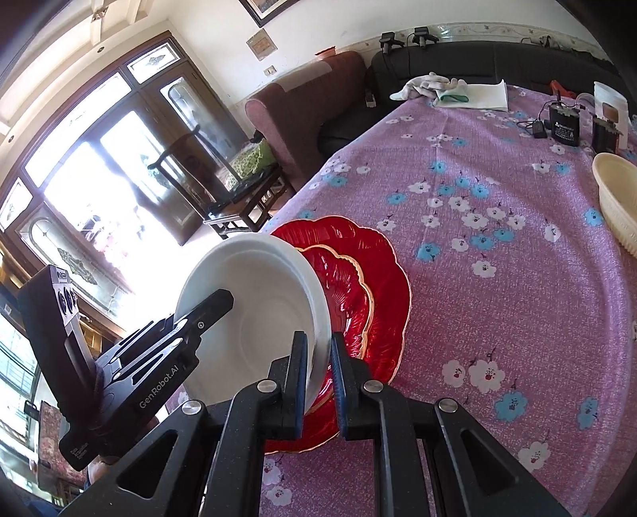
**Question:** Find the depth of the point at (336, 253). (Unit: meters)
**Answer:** 0.213 m

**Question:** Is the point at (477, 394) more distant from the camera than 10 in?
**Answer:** no

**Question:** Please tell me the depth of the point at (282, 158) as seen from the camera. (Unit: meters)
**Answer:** 1.313 m

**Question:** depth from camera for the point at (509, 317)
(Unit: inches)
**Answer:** 5.3 in

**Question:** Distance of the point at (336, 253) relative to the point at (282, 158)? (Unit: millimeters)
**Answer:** 1302 mm

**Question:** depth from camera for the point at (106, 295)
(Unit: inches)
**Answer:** 77.9 in

